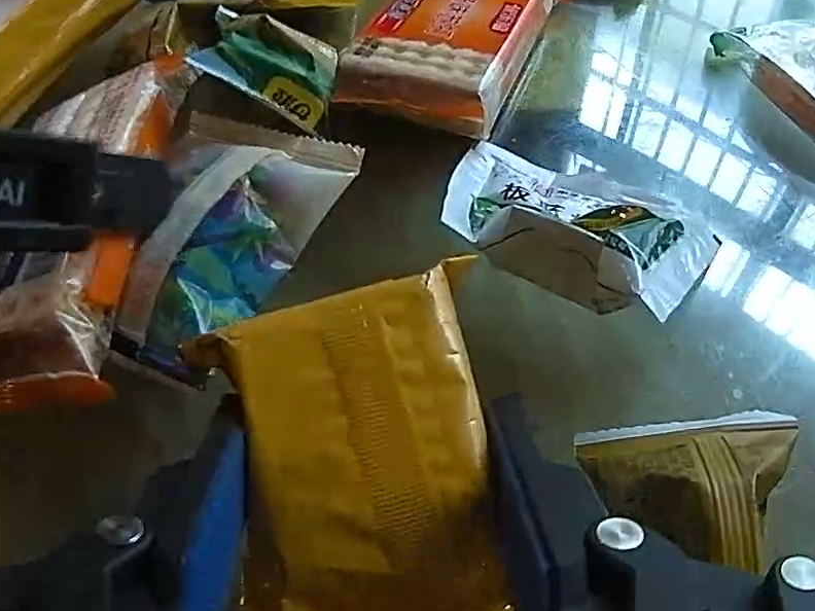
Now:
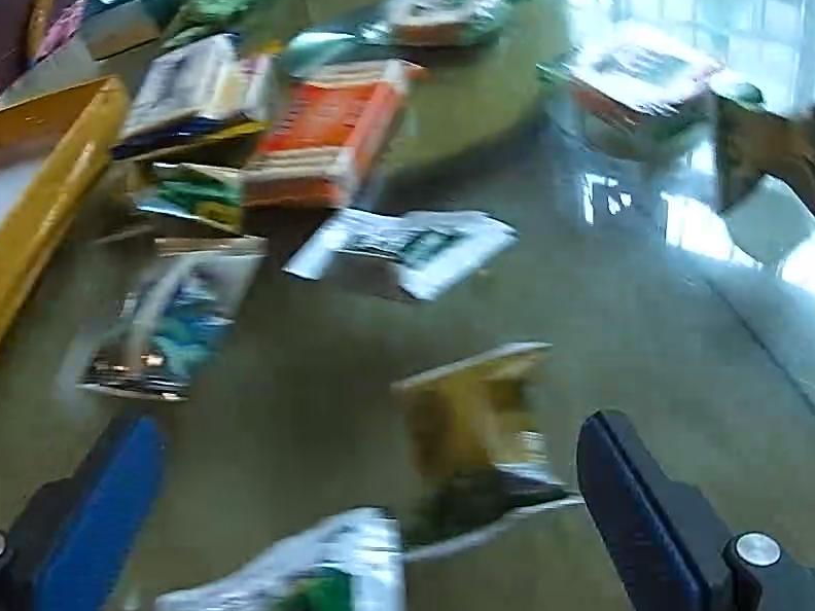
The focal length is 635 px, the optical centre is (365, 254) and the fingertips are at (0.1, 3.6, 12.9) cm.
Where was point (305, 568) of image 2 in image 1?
out of view
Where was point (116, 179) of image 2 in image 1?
[144, 25]
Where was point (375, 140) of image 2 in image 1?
[517, 60]
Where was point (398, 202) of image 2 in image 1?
[529, 150]
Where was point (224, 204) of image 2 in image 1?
[306, 88]
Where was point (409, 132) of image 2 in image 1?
[536, 65]
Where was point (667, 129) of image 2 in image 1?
out of view
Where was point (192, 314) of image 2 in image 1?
[240, 248]
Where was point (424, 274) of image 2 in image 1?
[647, 274]
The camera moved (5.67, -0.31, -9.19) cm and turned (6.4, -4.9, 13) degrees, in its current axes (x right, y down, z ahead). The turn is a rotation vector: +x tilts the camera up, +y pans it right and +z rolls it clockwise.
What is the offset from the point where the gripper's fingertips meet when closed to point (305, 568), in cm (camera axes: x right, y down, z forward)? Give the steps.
In image 1: out of view, so can't triangulate
Depth by eye ≈ 16.3 cm
Right of the camera ≈ -1.7 cm
Down from the camera ≈ 8.9 cm
Offset = (right, down, depth) - fingertips = (-1.7, 8.9, 16.3) - (0.1, 3.6, 12.9) = (-1.8, 5.3, 3.4) cm
Between the fingers? no
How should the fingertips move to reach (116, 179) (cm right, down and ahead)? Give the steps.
In image 1: (144, 25)
Lens distortion: noticeable, but triangulation still works here
Without the rotation = (144, 25) rotated by (-6.4, 4.9, -13) degrees = (173, 153)
Parallax in x = 173 - 116 = 57 px
Pixels from centre = 173 - 365 = -192 px
Depth = (focal length × move right - pixels from centre × move ahead) / parallax = (635 × 5.67 - (-192) × (-9.19)) / 57 = (3600.45 - 1764.48) / 57 = 1835.97 / 57 = 32.2 cm
Right of the camera ≈ -13.4 cm
Down from the camera ≈ -4.0 cm
Offset = (right, down, depth) - fingertips = (-13.4, -4.0, 32.2) - (0.1, 3.6, 12.9) = (-13.5, -7.6, 19.3) cm
Between the fingers? no
